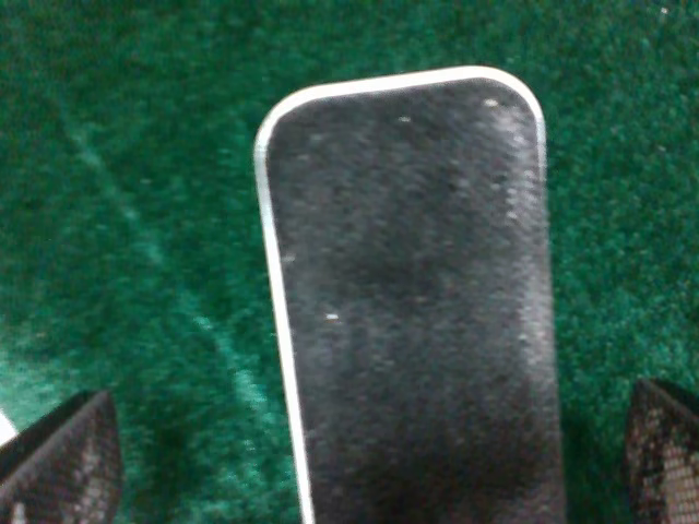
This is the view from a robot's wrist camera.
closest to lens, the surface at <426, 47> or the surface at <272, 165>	the surface at <272, 165>
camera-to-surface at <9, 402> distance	0.170 meters
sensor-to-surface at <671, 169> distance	0.158 meters
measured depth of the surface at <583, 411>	0.169 meters
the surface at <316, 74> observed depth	0.153 meters
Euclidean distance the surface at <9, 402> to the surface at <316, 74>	0.112 meters
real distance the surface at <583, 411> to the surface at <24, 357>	0.140 meters
